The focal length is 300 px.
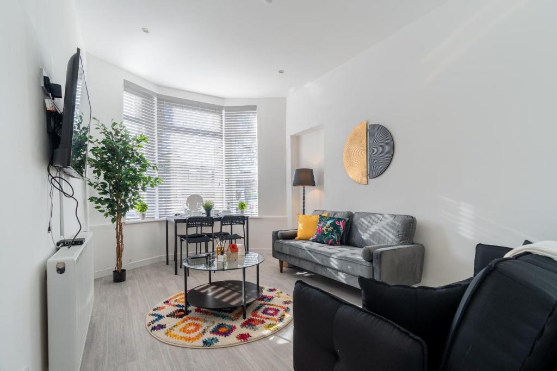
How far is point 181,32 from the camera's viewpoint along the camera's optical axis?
3.46 m

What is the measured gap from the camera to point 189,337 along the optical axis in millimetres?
2377

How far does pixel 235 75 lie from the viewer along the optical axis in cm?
476

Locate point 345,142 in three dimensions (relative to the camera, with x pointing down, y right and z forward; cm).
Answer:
(-63, 98, 436)

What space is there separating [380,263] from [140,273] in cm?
336

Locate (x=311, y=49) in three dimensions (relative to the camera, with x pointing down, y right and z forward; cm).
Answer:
(-180, 44, 393)

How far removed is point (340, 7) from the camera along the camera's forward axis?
303 cm

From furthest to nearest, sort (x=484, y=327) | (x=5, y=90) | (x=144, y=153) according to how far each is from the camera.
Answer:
(x=144, y=153)
(x=5, y=90)
(x=484, y=327)

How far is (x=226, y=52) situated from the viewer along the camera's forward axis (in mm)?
3986

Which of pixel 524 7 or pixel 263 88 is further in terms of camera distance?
pixel 263 88

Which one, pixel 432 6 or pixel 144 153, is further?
pixel 144 153

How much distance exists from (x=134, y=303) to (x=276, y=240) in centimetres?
197

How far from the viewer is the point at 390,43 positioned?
11.9 feet

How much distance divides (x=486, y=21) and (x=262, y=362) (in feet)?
11.2

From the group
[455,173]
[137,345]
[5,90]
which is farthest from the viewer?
[455,173]

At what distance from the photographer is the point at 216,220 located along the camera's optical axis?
478 cm

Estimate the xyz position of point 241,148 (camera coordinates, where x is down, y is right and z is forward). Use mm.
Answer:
(-747, -742, 5914)

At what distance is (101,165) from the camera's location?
3.63 meters

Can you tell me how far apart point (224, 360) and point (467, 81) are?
126 inches

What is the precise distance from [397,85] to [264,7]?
1.77 m

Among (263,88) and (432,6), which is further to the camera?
(263,88)

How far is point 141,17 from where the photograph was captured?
3174 mm

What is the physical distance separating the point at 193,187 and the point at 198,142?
2.88 ft
